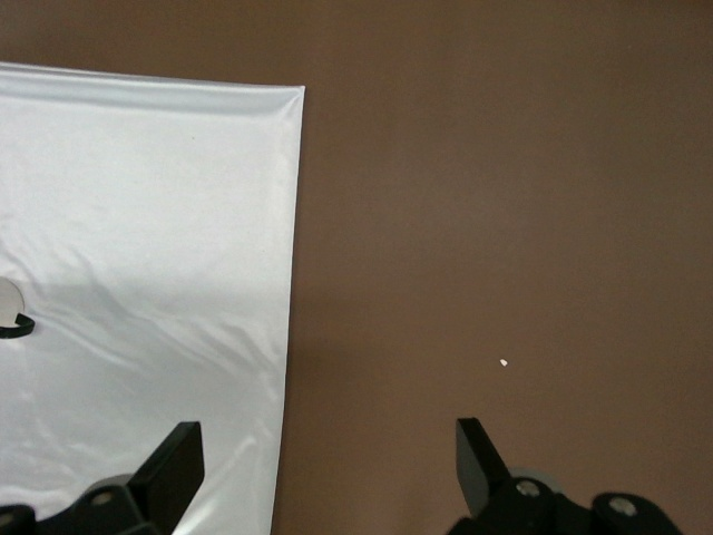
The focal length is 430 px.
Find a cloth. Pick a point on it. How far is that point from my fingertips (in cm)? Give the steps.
Where the fingertips would meet: pixel (330, 426), depth ≈ 16.4 cm
Cloth: pixel (149, 188), depth ≈ 59.7 cm
Ahead = object depth - fingertip depth = 59.7 - 16.4 = 43.3 cm
Right of the fingertips ≈ -28.1 cm
Down from the fingertips ≈ -17.2 cm
Total distance = √(ahead² + right² + down²) = √(43.3² + (-28.1)² + (-17.2)²) = 54.4 cm
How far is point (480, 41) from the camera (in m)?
0.575
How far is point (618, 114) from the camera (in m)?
0.575
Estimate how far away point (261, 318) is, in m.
0.603
